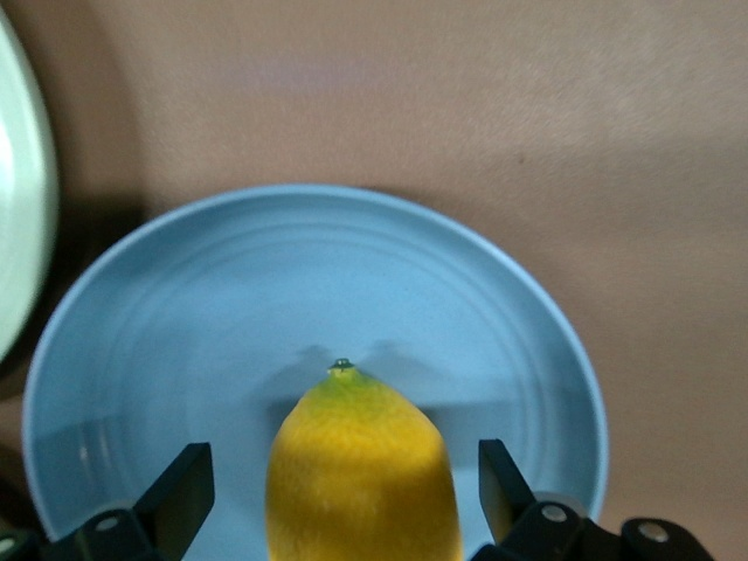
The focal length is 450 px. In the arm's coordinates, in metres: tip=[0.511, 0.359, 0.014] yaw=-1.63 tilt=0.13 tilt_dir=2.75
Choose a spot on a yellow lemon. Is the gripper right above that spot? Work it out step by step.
Yellow lemon: at (360, 469)
Going straight down, the gripper lands at: (347, 447)
Error right in the picture ≈ 0.008 m
Error up in the picture ≈ 0.018 m (measured in the arm's xy plane; from this camera angle, the point appears below the landing spot)
Picture right, in the arm's axes = (cos(yaw), sin(yaw)) = (cos(-1.63), sin(-1.63)) = (-0.059, -0.998)
Picture up, in the arm's axes = (-sin(yaw), cos(yaw)) = (0.998, -0.059)
Move = error right × picture right + error up × picture up = 0.008 × (-0.059, -0.998) + 0.018 × (0.998, -0.059) = (0.017, -0.009) m
Target = tip + move = (0.511, 0.359) + (0.017, -0.009) = (0.528, 0.350) m
Length of the move = √(0.017² + (-0.009)²) = 0.019 m
Lined up (within 0.02 m)? 0.019 < 0.02, so yes
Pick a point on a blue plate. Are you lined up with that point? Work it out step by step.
Blue plate: at (235, 304)
Going straight down, the gripper lands at: (347, 447)
Error right in the picture ≈ -0.038 m
Error up in the picture ≈ 0.052 m
Picture right, in the arm's axes = (cos(yaw), sin(yaw)) = (cos(-1.63), sin(-1.63)) = (-0.059, -0.998)
Picture up, in the arm's axes = (-sin(yaw), cos(yaw)) = (0.998, -0.059)
Move = error right × picture right + error up × picture up = -0.038 × (-0.059, -0.998) + 0.052 × (0.998, -0.059) = (0.054, 0.035) m
Target = tip + move = (0.511, 0.359) + (0.054, 0.035) = (0.565, 0.394) m
Length of the move = √(0.054² + 0.035²) = 0.064 m
Lined up (within 0.02 m)? 0.064 ≥ 0.02, so no
